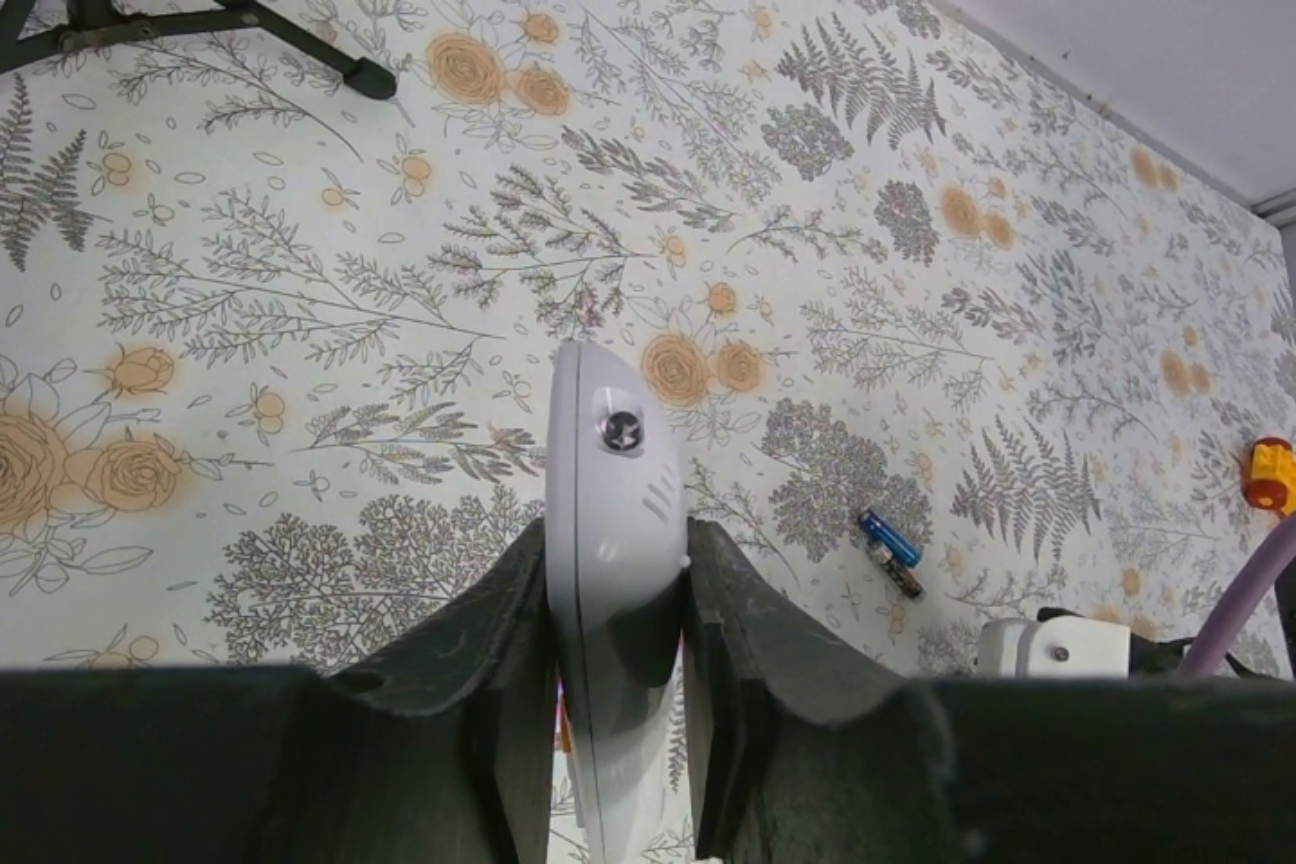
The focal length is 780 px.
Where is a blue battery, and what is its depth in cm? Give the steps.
Pixel: (872, 522)
Opposite edges: (860, 515), (917, 563)
Size in the image = √((917 − 860)² + (563 − 515)²) = 75 px
Physical size ≈ 4.3 cm
Distance = focal length × physical size / size in the image = 780 × 4.3 / 75 = 44.7 cm
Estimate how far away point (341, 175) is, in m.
0.339
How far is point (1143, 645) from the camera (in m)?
0.339
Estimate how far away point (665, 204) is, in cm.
42.3
